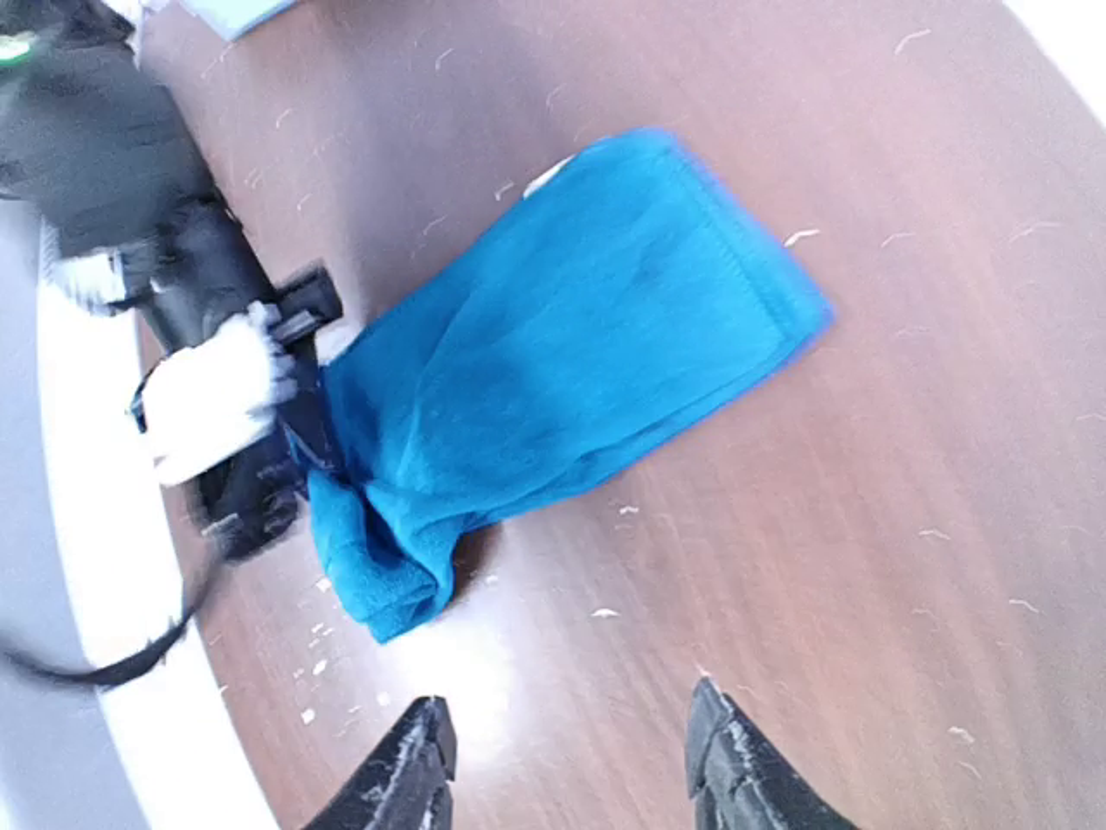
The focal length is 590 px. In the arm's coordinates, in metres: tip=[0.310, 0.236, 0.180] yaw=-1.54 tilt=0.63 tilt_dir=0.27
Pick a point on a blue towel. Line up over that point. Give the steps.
Blue towel: pixel (628, 301)
Where the gripper would land: (632, 602)
Gap right in the picture ≈ 0.003 m
Gap up in the picture ≈ 0.139 m
Picture right, in the arm's axes = (cos(yaw), sin(yaw)) = (cos(-1.54), sin(-1.54)) = (0.031, -1.000)
Picture up, in the arm's axes = (-sin(yaw), cos(yaw)) = (1.000, 0.031)
Move = gap right × picture right + gap up × picture up = 0.003 × (0.031, -1.000) + 0.139 × (1.000, 0.031) = (0.139, 0.001) m
Goal = tip + move = (0.310, 0.236) + (0.139, 0.001) = (0.449, 0.237) m
Length of the move = √(0.139² + 0.001²) = 0.139 m
Lined up before the move (within 0.02 m)? 0.139 ≥ 0.02, so no
